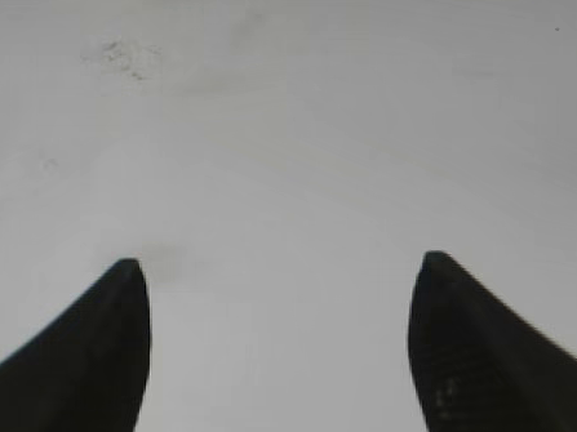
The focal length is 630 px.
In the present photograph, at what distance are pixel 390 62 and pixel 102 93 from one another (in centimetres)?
21.3

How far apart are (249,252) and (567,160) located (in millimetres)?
219

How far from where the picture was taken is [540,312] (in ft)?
1.18

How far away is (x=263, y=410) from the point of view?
0.33m

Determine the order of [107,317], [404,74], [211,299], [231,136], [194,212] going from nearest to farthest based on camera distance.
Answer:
[107,317]
[211,299]
[194,212]
[231,136]
[404,74]

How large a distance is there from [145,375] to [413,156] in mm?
329

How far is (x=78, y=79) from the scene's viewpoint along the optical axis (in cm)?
46.0

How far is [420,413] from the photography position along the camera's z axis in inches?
12.95

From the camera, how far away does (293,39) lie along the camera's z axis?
1.596 feet

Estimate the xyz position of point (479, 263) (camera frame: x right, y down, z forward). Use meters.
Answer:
(0.112, 0.028, 0.376)

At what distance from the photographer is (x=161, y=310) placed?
0.36 metres

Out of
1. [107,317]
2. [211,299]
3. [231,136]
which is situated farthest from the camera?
[231,136]

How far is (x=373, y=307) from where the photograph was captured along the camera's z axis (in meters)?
0.36

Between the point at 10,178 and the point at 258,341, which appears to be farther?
the point at 10,178

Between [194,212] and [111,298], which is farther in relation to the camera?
[194,212]

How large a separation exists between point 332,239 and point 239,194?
6.7 centimetres

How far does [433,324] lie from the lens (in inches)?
4.27

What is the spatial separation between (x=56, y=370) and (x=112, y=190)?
1.100 ft

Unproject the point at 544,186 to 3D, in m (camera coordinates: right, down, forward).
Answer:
(0.164, -0.019, 0.408)

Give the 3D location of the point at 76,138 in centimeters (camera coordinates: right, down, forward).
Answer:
(-14.3, -5.3, 42.8)

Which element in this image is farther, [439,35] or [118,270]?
[439,35]

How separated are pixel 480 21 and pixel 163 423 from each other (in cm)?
37.9

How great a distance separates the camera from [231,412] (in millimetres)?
329
